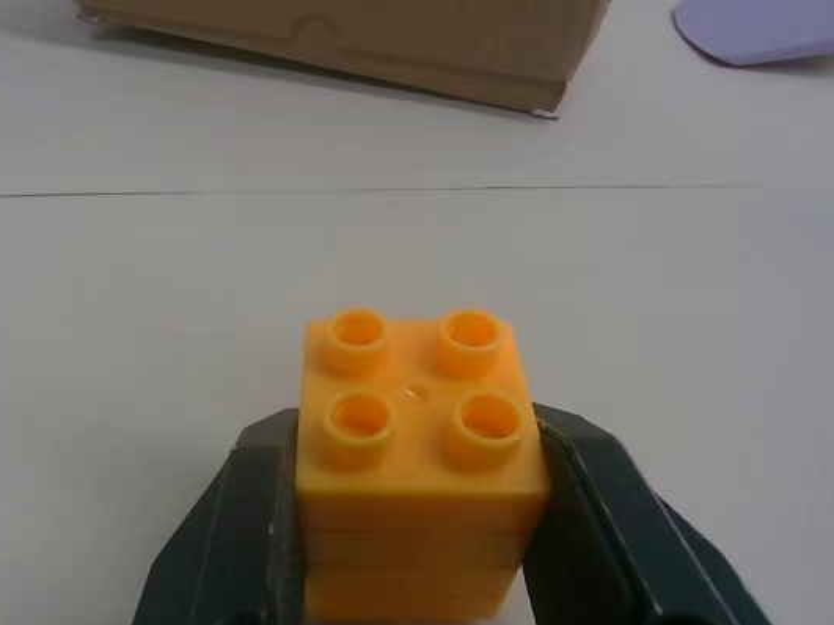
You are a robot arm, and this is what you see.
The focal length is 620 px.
At full length, the orange block at (417, 473) measures close to 4.3 cm.
The real-world width of the orange block at (417, 473) is close to 3.0 cm.
Seen from the camera, the orange block at (417, 473) lies at a depth of 7.4 cm.
